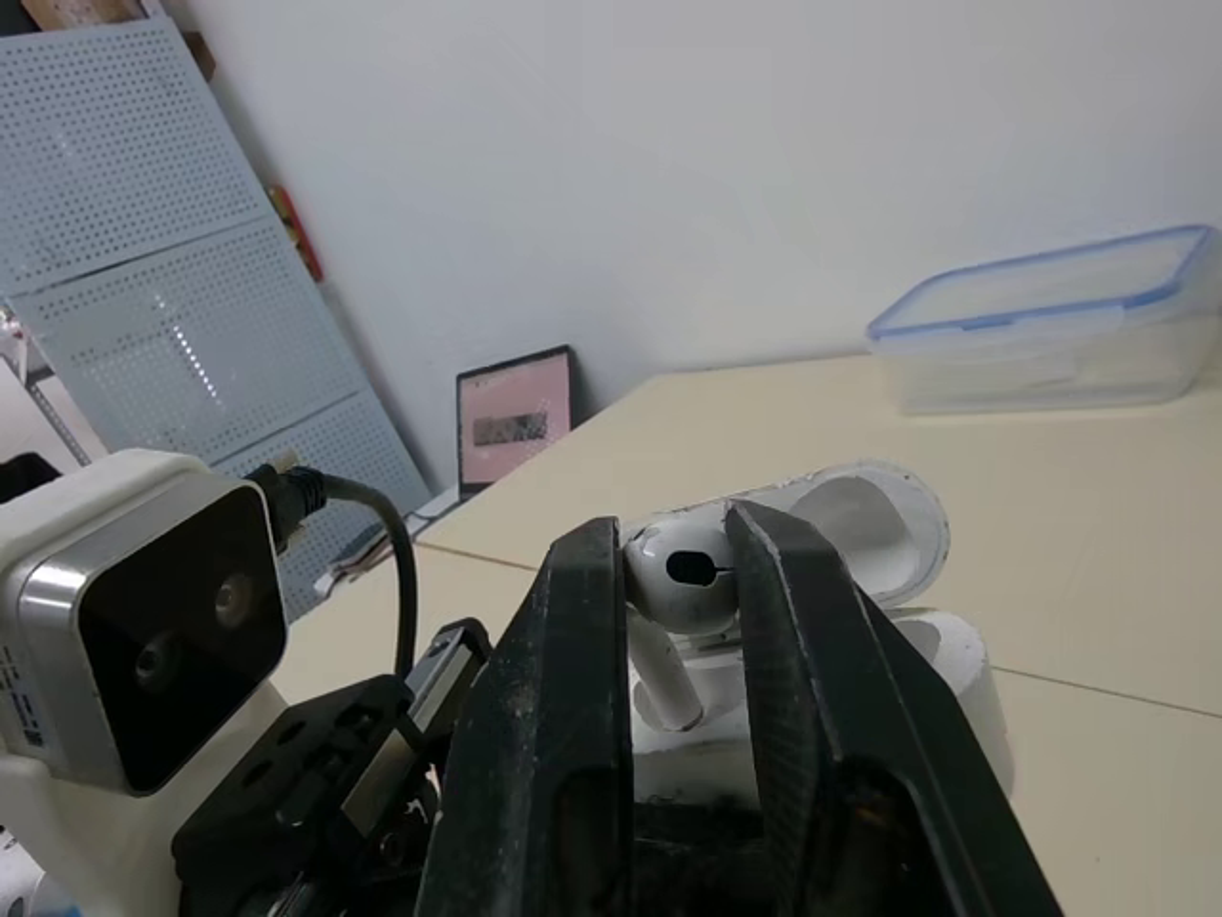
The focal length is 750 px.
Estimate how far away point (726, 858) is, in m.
0.10
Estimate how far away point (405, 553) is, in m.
0.20
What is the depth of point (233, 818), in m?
0.12
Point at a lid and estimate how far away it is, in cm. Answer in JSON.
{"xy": [990, 285], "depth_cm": 59.4}
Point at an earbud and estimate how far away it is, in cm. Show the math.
Location: (680, 562)
Edges: (673, 518), (687, 634)
Size in the image = √((687 − 673)² + (634 − 518)²) = 117 px
Physical size ≈ 1.5 cm
Depth = focal length × physical size ÷ size in the image = 750 × 1.5 ÷ 117 = 9.6 cm
